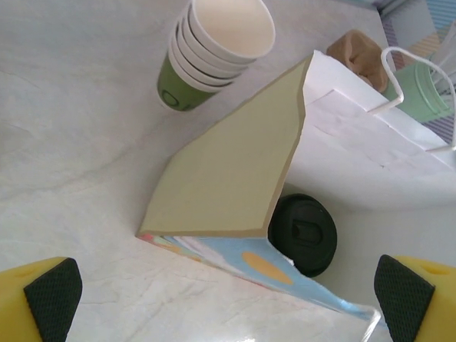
<question>A horizontal scan of the image sees the stacked cups at (214, 41) before the takeout coffee at (302, 234). At which edge, right or left, does the scan finish?
(1) left
(2) right</question>
<answer>2</answer>
<question>Should someone push the takeout coffee at (302, 234) leftward, as the camera sees it, to bring it within the gripper's reach?
(1) yes
(2) no</question>
<answer>1</answer>
